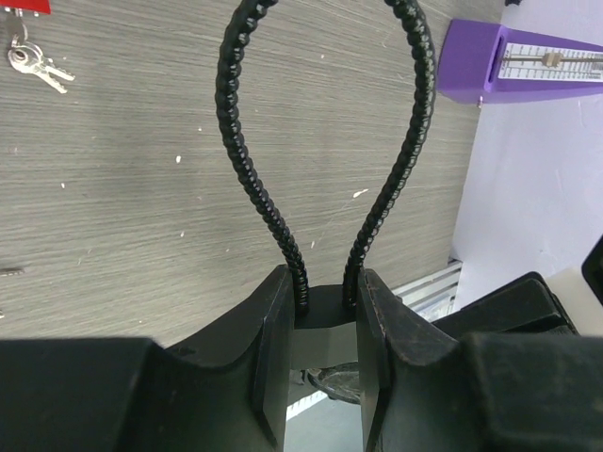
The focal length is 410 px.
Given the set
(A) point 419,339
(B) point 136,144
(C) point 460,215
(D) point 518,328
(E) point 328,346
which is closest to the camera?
(A) point 419,339

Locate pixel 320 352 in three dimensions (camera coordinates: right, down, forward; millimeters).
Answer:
(7, 44, 142)

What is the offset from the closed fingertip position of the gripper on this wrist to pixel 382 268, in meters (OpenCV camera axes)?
(0.109, 0.042, 0.424)

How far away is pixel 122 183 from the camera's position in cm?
30.0

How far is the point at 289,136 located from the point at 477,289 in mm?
539

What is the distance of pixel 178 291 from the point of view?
0.356 meters

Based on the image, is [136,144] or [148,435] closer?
[148,435]

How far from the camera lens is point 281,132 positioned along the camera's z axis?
0.383m

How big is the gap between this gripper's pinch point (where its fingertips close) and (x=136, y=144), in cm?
20.9

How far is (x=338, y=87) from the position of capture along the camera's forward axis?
0.417m

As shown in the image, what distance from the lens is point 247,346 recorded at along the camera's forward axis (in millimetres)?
76

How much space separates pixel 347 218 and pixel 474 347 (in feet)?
1.481

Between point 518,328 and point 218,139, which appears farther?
point 218,139

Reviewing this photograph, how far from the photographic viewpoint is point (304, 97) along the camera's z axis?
1.281 ft

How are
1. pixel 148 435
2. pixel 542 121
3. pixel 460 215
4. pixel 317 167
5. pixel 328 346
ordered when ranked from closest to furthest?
pixel 148 435 → pixel 328 346 → pixel 317 167 → pixel 542 121 → pixel 460 215

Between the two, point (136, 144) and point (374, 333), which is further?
point (136, 144)

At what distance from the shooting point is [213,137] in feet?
1.106

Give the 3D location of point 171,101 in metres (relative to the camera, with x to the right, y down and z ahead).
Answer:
(-0.096, -0.092, 0.307)

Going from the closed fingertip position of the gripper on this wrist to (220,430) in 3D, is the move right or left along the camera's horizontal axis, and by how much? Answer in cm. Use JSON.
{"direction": "left", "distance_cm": 1.9}

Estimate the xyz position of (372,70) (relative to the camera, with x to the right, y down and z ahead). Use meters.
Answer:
(0.079, -0.172, 0.443)

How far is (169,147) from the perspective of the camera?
1.033 feet

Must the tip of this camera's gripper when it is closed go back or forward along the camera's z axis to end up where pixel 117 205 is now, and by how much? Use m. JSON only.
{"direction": "forward", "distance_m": 0.153}

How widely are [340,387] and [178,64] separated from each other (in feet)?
0.816

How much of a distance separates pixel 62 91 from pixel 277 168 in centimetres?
18.4

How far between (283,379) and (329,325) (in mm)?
30

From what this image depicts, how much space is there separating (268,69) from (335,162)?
131 millimetres

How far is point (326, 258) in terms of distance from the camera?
48.1 cm
